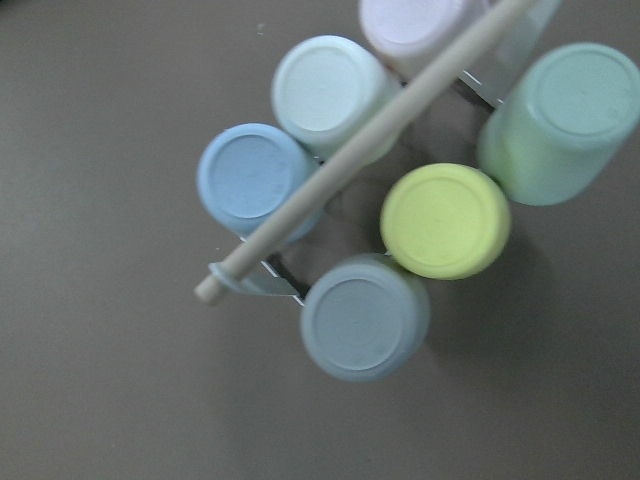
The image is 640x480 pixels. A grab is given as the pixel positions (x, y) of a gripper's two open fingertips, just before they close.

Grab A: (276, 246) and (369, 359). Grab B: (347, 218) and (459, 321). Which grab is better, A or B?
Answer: B

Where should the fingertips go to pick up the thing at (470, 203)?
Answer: [[357, 238], [446, 313]]

